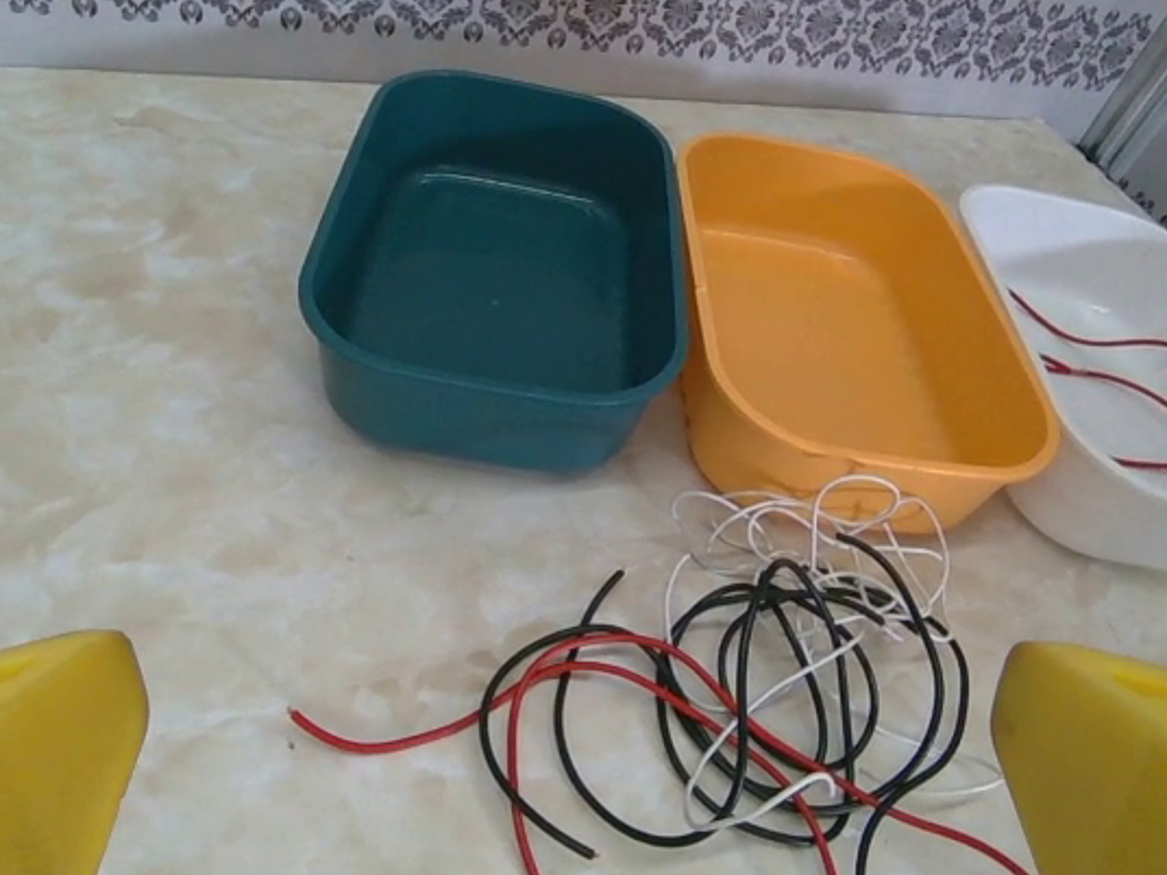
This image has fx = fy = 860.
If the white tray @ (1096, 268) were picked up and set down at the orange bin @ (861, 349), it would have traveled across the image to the left.
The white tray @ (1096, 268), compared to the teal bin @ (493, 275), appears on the right side in the image.
